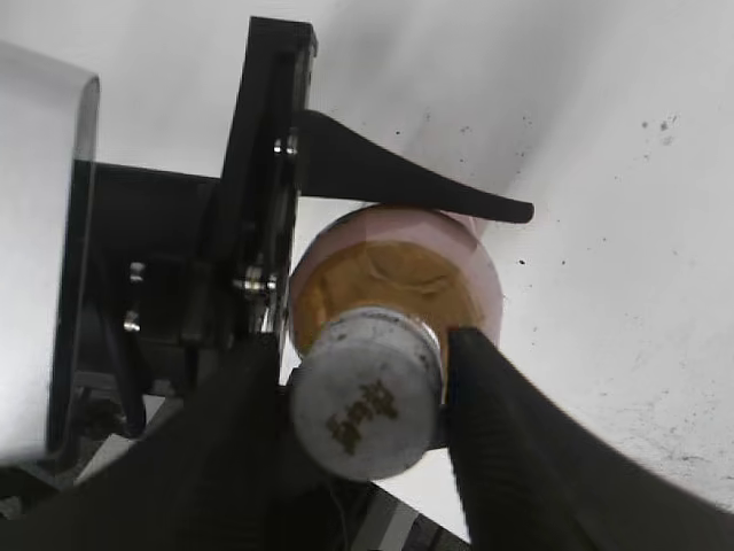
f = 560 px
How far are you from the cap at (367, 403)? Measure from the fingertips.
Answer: Approximately 1.5 cm.
